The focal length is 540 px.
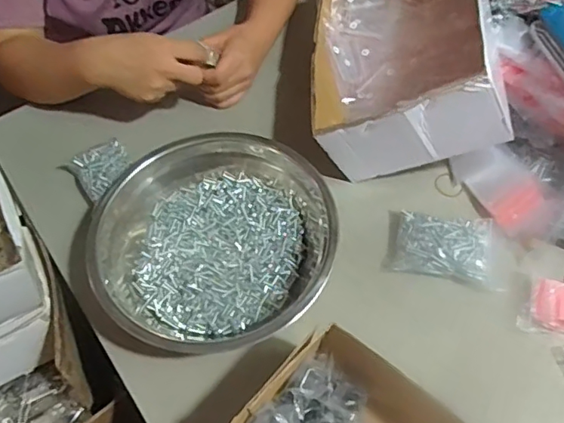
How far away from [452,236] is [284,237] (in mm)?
182

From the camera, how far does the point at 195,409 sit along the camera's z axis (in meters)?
0.522

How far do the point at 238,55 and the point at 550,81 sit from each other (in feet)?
1.212

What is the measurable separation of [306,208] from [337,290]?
9.7 cm

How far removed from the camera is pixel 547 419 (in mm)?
503

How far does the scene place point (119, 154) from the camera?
65.0 cm

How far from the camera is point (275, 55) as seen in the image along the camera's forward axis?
0.753 metres

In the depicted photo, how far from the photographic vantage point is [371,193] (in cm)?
63.3

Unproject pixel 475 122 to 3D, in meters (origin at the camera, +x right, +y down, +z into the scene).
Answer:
(0.195, -0.090, 0.538)

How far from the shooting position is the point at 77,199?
658 millimetres

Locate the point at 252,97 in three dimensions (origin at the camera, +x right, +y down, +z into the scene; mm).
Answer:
(-40, -156, 739)

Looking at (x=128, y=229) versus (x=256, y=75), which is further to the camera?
(x=256, y=75)

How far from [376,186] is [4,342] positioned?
447mm

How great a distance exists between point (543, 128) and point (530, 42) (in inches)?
4.52

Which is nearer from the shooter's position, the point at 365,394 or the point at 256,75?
the point at 365,394

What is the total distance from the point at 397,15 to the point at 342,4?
0.077m

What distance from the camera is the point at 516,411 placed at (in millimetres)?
515

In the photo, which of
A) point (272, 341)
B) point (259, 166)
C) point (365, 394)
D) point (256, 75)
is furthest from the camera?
point (256, 75)

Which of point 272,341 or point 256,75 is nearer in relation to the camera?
point 272,341

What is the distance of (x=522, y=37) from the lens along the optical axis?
0.639 m

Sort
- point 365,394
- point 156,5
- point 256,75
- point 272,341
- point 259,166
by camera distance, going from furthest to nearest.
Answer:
point 156,5 > point 256,75 > point 259,166 > point 272,341 > point 365,394

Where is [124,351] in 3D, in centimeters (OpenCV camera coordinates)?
(-16.2, 14.4, 55.5)

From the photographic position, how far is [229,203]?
62.3 cm
